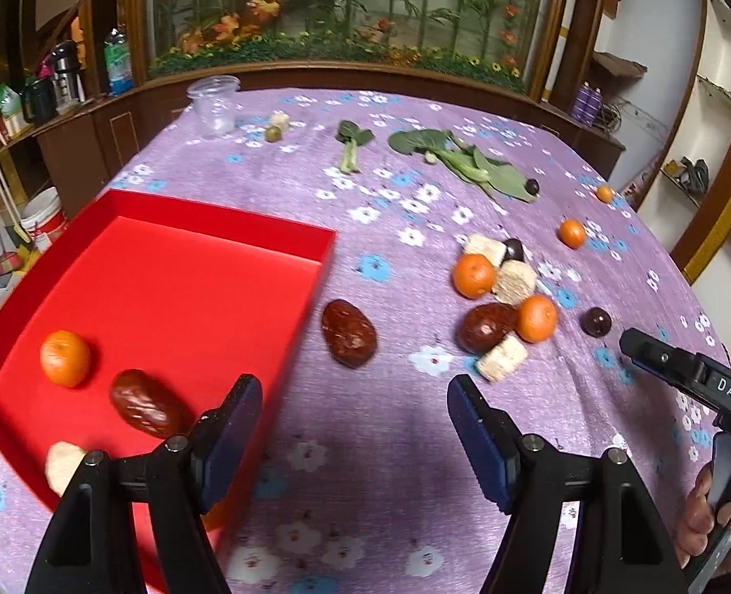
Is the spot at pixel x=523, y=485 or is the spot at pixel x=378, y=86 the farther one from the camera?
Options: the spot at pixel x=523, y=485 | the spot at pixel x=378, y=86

the spot at pixel x=378, y=86

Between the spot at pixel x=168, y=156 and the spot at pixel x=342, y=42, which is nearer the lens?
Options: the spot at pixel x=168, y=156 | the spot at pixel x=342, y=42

the spot at pixel x=168, y=156

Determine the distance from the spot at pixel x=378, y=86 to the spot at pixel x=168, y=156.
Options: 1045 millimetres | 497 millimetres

1045 millimetres

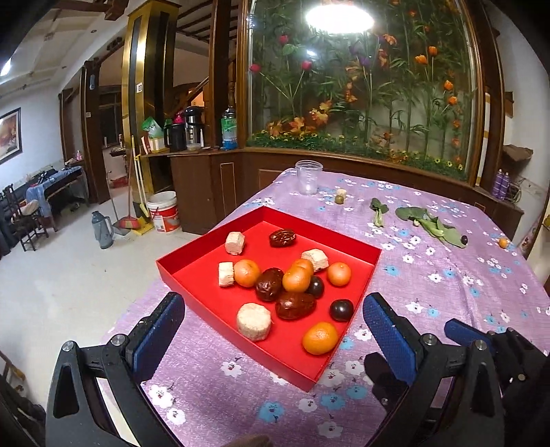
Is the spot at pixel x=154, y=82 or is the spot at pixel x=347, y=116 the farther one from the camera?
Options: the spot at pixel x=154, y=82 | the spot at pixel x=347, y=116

the spot at pixel x=154, y=82

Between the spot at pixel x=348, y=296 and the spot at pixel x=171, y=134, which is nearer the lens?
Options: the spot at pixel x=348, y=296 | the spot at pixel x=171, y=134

the spot at pixel x=348, y=296

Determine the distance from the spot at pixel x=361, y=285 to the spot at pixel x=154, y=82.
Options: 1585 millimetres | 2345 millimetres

2345 millimetres

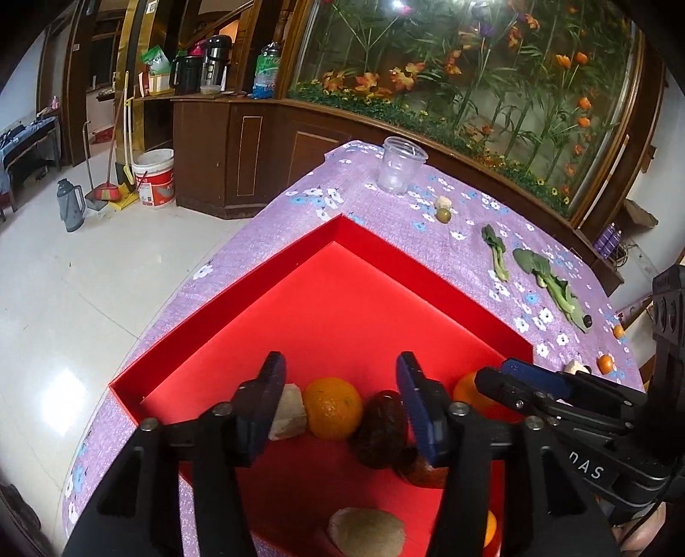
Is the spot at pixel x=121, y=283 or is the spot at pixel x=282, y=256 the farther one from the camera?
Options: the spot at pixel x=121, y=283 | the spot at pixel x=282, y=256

the spot at pixel x=121, y=283

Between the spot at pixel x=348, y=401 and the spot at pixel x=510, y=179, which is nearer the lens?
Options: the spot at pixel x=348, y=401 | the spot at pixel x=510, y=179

the spot at pixel x=348, y=401

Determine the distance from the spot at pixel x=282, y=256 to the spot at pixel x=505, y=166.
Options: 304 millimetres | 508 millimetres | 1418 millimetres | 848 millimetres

1418 millimetres

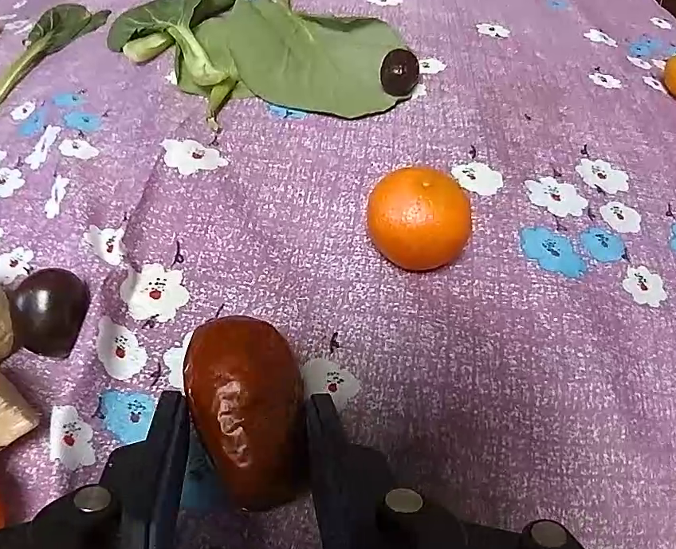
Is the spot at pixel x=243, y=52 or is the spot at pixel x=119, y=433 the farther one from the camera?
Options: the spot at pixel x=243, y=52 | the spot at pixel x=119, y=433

the spot at pixel x=243, y=52

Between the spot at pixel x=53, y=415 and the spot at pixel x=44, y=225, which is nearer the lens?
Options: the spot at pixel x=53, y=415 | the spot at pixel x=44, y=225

the spot at pixel x=53, y=415

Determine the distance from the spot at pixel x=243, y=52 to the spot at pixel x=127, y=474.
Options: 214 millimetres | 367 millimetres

214 millimetres

